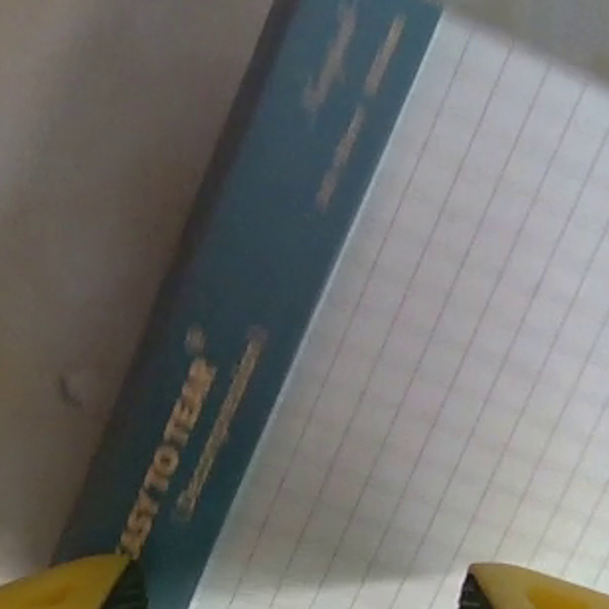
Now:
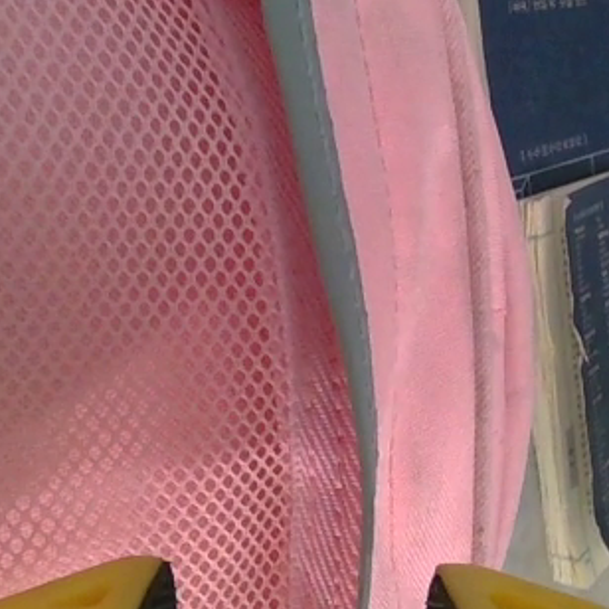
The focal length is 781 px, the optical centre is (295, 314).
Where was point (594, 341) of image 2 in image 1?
out of view
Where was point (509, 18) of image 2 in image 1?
out of view
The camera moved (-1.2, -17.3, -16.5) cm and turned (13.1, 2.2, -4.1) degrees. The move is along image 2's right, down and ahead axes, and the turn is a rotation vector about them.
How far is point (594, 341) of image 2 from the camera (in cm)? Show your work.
In image 1: out of view, so can't triangulate
Depth: about 34.8 cm
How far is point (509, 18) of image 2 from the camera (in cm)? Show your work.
In image 1: out of view, so can't triangulate
Depth: about 31.7 cm
